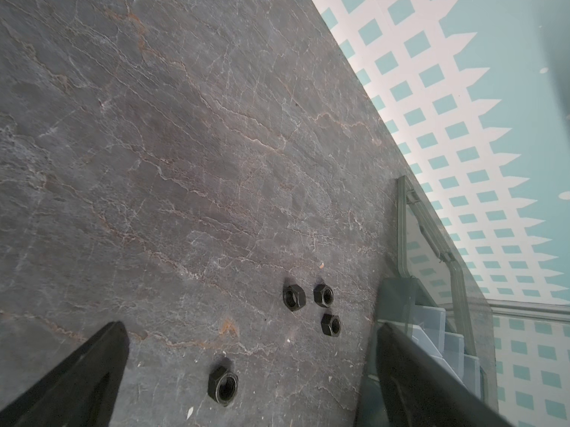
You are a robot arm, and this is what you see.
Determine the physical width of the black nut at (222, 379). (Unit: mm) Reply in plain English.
The black nut at (222, 379) is roughly 26 mm across.
